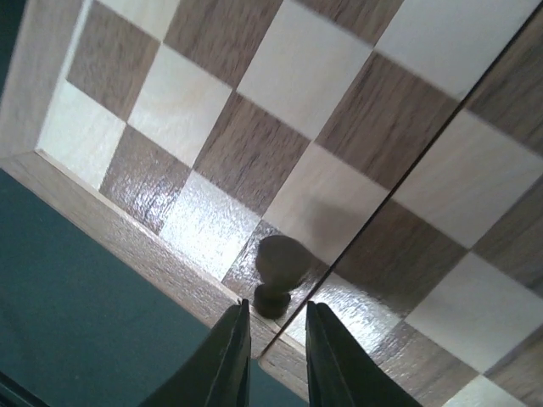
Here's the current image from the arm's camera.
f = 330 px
the point at (100, 76) distance to camera: 11.8 cm
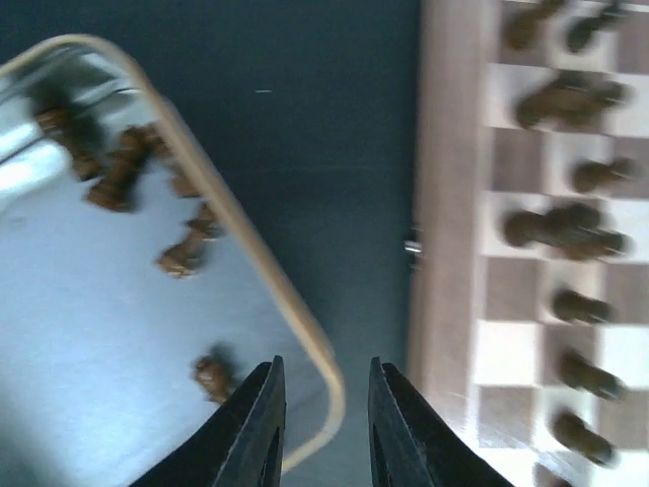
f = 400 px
the point at (392, 81) distance to camera: 21.0 cm
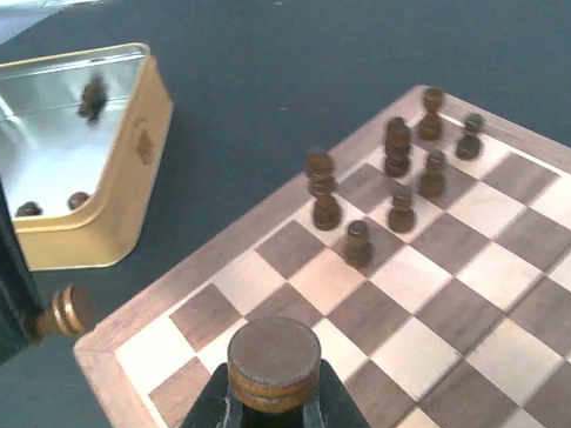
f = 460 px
the point at (121, 105) distance to camera: 41.7 cm
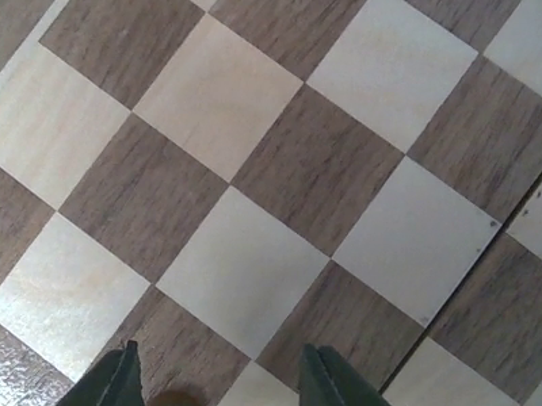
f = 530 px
the point at (309, 134) distance to camera: 13.0 cm
